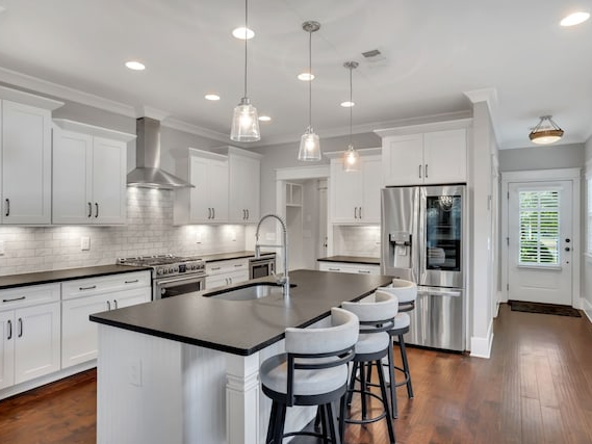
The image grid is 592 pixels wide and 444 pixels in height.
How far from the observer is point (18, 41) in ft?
9.51

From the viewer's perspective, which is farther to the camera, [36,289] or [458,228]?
[458,228]

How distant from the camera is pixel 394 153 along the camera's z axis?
461 centimetres

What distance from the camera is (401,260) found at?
4427 millimetres

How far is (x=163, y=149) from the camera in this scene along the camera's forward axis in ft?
16.5

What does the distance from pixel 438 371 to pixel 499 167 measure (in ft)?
14.9

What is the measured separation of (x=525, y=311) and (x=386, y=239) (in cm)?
327

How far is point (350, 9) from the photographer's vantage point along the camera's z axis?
240 centimetres

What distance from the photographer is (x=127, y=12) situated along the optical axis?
249 centimetres

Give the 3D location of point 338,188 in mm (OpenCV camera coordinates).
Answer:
(605, -471, 5326)

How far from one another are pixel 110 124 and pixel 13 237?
5.24 feet

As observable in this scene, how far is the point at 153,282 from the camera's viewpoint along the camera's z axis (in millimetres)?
4119

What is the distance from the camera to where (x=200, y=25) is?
264cm

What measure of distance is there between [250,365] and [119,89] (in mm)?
3477

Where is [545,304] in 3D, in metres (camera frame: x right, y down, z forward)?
(4.33, 1.42, 6.46)

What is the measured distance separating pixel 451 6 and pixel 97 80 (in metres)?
3.18

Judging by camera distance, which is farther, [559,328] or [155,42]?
[559,328]

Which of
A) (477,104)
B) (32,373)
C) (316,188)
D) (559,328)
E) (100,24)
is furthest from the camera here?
(316,188)

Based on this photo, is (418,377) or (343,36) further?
(418,377)

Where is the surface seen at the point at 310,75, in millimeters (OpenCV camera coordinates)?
(135, -1350, 3471)

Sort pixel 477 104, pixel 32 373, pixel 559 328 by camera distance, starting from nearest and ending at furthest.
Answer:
pixel 32 373 < pixel 477 104 < pixel 559 328

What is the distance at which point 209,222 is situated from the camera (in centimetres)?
530

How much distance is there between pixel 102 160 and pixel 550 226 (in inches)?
270
